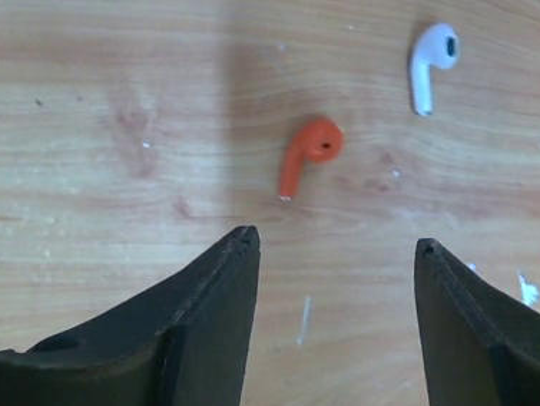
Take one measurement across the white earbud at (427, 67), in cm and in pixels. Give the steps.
Actual size ≈ 2.9 cm
Edge pixels: (412, 100), (449, 24)
Apparent size = √((449 - 412)² + (100 - 24)²) = 85 px
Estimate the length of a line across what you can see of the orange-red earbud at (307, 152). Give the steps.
Actual size ≈ 2.7 cm
Edge pixels: (281, 177), (335, 127)
Apparent size = √((335 - 281)² + (177 - 127)²) = 74 px
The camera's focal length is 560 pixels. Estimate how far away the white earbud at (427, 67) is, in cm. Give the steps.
Distance from the camera = focal length × actual size / apparent size = 560 × 2.9 / 85 = 19.1 cm
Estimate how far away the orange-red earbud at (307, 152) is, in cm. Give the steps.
Distance from the camera = focal length × actual size / apparent size = 560 × 2.7 / 74 = 20.4 cm
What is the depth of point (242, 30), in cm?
19.5
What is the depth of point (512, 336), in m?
0.081
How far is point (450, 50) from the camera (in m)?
0.192
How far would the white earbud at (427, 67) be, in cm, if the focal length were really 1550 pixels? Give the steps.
Distance from the camera = focal length × actual size / apparent size = 1550 × 2.9 / 85 = 52.9 cm
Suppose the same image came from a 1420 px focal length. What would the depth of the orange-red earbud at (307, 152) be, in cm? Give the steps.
Distance from the camera = focal length × actual size / apparent size = 1420 × 2.7 / 74 = 51.8 cm
